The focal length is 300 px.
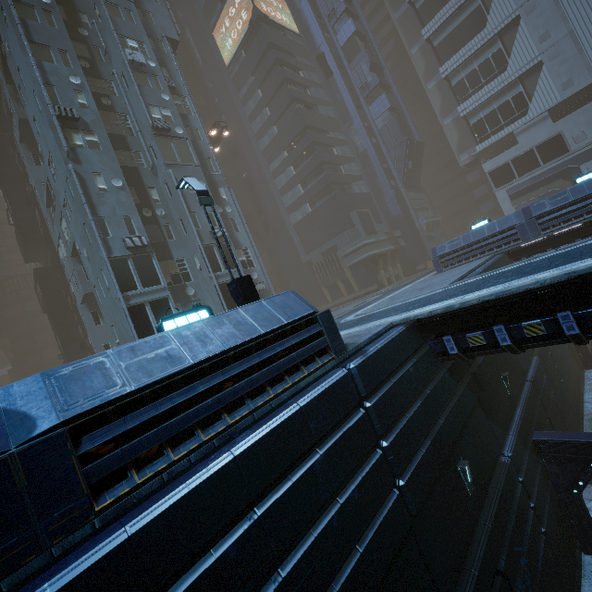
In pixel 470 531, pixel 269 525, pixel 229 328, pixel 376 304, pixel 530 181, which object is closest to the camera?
pixel 269 525

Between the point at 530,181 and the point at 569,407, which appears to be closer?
the point at 569,407

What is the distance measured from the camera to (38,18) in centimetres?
1912

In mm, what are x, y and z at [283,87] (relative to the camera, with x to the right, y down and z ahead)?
(-1653, -27615, 39188)

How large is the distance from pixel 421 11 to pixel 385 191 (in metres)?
24.9

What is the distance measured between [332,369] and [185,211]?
1884 centimetres

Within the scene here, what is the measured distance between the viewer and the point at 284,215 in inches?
1697

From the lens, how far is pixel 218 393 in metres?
5.18

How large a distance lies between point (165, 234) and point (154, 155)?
6260 millimetres

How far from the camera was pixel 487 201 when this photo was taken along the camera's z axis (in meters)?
53.6

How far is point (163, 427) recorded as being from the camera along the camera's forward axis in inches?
173

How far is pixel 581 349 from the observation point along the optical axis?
2441cm

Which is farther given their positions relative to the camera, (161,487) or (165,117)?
(165,117)

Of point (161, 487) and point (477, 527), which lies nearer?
point (161, 487)

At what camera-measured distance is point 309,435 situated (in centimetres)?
544

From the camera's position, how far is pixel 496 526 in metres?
8.50

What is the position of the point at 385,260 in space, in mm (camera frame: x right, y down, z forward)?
(11704, -4670, 38812)

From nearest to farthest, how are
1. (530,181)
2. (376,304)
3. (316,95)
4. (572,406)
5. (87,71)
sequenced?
(376,304) → (572,406) → (87,71) → (530,181) → (316,95)

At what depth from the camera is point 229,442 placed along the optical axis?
4.90 meters

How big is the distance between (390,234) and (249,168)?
71.9ft

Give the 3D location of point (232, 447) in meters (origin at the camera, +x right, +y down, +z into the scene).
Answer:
(-0.99, 2.37, 4.64)

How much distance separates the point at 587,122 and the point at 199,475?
48876 millimetres

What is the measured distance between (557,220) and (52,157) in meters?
31.2
